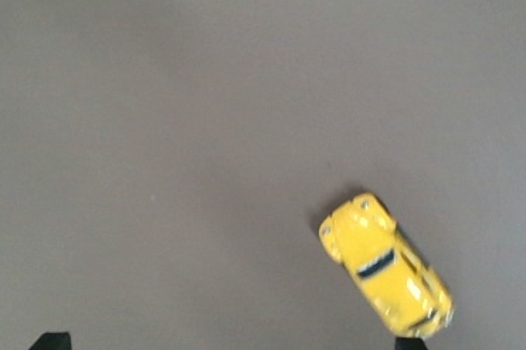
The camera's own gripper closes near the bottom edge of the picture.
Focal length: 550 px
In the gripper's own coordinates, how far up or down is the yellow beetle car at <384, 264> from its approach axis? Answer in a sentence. The up/down offset of the yellow beetle car at <384, 264> from the tool axis, in the tool frame, is 1.4 inches down.
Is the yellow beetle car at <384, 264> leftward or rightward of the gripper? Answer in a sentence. Compared with the jaws, the yellow beetle car at <384, 264> is off to the right.
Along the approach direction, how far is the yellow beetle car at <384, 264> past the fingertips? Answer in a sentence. The approach depth from the fingertips to the yellow beetle car at <384, 264> is about 7.2 inches.
